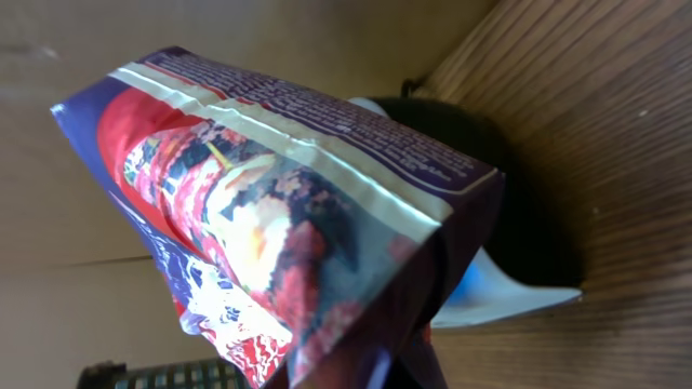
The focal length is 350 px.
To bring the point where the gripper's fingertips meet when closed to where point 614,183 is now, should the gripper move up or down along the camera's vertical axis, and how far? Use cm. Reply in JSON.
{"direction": "up", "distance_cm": 3.9}

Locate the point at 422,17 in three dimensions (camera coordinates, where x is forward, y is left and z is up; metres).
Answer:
(0.190, -0.043, 0.095)

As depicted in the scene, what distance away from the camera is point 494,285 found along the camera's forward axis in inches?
5.55

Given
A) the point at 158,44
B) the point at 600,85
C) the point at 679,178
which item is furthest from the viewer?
the point at 158,44

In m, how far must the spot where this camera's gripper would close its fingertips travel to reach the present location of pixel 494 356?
0.148

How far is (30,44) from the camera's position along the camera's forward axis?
0.163 meters

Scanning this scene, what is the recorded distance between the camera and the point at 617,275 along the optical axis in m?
0.142

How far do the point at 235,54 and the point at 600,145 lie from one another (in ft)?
0.599

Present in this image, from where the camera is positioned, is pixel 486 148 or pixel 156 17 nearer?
pixel 156 17

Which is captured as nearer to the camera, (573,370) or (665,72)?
(665,72)

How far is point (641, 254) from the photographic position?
135 mm

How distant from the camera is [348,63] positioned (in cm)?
21.3

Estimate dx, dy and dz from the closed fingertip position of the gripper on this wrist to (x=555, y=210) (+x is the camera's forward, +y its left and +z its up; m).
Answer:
(0.069, -0.100, 0.027)

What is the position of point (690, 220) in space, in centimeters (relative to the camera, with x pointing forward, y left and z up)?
(12.3, -12.2, -1.0)

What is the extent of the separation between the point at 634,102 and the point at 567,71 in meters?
0.032

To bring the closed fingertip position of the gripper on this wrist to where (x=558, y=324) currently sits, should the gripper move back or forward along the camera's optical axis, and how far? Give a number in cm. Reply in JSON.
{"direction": "forward", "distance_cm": 7.0}

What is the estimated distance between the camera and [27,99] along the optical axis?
0.636 ft

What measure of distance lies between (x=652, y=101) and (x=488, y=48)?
86 millimetres

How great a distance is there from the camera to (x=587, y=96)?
0.151 meters

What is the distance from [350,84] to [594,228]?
0.157m

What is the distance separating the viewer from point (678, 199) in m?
0.125

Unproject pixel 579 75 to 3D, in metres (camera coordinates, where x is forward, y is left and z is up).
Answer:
(0.154, -0.105, 0.052)

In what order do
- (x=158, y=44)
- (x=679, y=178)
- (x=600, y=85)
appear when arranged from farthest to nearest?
(x=158, y=44) → (x=600, y=85) → (x=679, y=178)

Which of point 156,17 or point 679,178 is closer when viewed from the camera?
point 679,178

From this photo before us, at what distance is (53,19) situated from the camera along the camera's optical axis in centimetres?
15.3

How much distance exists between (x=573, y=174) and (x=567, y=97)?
0.035 metres

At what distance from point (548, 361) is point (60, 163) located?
34.1cm
